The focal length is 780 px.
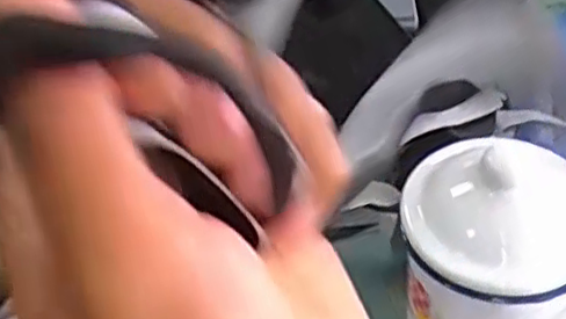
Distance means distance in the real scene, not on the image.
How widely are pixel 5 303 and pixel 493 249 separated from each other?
732mm

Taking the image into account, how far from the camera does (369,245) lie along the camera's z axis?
1.427 ft

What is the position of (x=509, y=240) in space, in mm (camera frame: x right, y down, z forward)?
(94, 34, 317)

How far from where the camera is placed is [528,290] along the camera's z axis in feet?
0.985

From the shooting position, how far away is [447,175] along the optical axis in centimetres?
33.7

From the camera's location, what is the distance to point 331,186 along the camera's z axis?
0.176 meters

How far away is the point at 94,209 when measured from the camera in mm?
129

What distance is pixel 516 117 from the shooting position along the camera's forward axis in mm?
439

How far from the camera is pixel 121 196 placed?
0.430 ft

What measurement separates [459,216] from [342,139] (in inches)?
5.62

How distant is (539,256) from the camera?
30.9 centimetres

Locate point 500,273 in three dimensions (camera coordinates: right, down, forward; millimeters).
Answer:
(86, 45, 305)

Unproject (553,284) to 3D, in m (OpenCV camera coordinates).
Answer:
(0.107, 0.050, 0.303)

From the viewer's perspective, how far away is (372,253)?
43.2 cm
